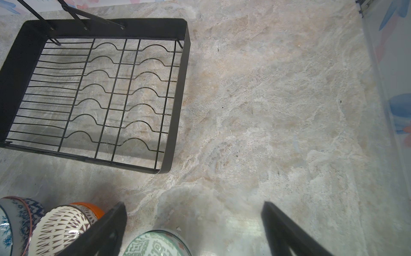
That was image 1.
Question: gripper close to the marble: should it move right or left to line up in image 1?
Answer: right

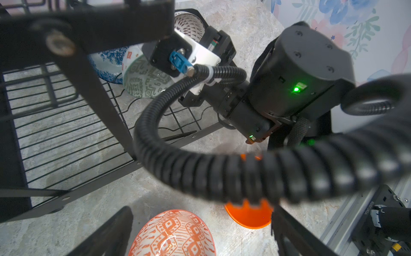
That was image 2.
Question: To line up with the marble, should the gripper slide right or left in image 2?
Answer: left

